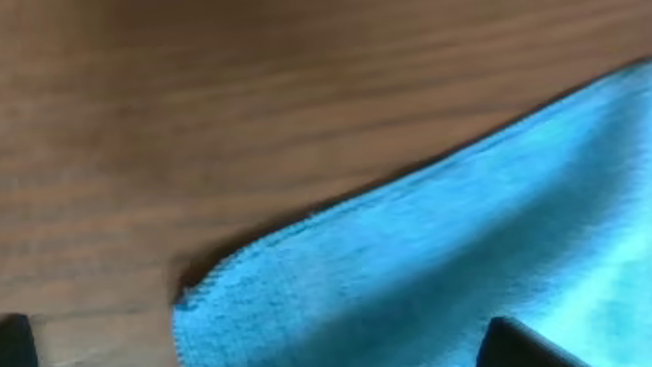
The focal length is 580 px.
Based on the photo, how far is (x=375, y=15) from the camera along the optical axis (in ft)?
0.705

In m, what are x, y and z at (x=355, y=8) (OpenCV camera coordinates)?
(0.010, -0.065, 0.213)

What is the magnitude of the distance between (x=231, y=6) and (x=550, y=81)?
12.7cm

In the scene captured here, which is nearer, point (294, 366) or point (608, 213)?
point (294, 366)

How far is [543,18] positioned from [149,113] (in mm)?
156

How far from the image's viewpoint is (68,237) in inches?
7.35

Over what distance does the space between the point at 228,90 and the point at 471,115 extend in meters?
0.092

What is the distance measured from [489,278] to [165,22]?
0.483ft

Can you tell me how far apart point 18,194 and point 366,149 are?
0.121 meters

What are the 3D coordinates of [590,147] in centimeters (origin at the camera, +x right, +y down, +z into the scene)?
(10.0, -1.4, 23.7)

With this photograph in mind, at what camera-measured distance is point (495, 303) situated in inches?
8.61

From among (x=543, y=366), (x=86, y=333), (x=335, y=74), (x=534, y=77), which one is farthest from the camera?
(x=534, y=77)

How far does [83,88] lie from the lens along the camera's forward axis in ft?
0.613

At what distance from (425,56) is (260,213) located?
0.279 ft

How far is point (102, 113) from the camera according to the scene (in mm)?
189

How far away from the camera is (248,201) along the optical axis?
0.203m

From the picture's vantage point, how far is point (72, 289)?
0.187 m

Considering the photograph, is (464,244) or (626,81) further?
(626,81)

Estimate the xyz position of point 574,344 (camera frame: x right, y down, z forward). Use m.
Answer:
(0.091, 0.060, 0.235)

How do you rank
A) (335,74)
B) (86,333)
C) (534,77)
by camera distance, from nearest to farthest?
1. (86,333)
2. (335,74)
3. (534,77)

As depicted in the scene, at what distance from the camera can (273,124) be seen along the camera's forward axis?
20.5 cm

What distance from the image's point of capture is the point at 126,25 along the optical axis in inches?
7.48

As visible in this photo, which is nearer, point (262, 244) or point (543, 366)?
point (543, 366)
